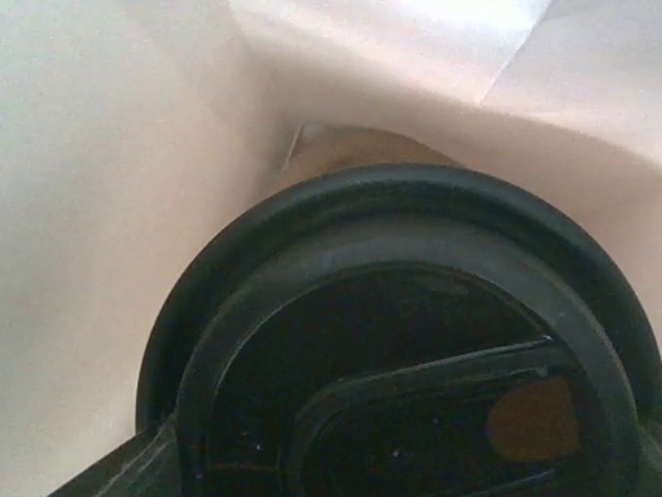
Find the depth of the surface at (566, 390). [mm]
approximately 86 mm

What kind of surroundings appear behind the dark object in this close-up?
Pale, smooth, creased surfaces surround it, like paper or the inside of a bag.

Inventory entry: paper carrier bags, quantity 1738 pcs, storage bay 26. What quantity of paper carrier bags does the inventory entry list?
The entry lists 1738 pcs of paper carrier bags.

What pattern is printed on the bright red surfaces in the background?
They're pale and plain, not bright red.

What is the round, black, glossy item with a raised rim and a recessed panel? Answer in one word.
Lid

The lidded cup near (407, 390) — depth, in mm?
approximately 88 mm

